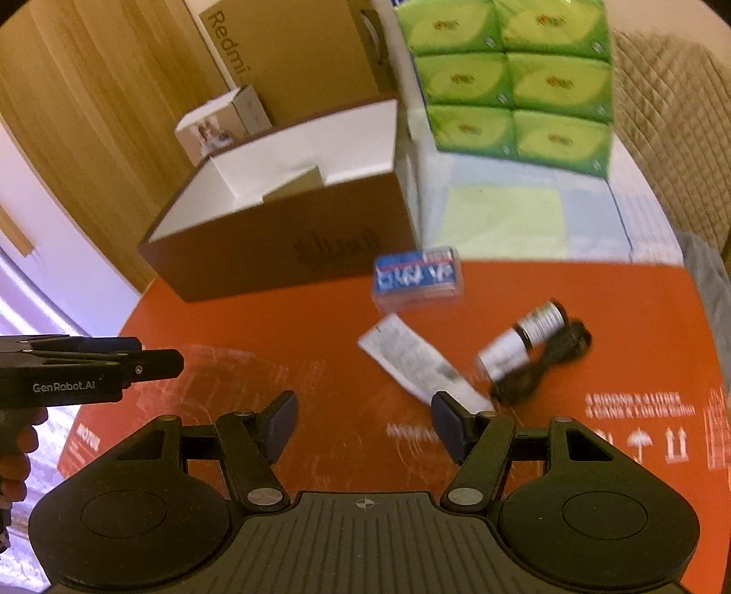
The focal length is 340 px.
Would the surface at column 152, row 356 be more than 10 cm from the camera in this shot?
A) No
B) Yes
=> B
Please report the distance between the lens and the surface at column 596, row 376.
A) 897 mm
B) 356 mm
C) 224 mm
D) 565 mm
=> C
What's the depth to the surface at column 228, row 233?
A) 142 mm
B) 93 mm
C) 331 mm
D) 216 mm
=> C
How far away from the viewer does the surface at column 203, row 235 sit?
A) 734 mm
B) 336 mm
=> B
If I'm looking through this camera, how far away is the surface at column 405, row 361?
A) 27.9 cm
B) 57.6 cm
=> A
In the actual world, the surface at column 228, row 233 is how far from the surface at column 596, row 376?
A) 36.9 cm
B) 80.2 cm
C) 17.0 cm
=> A
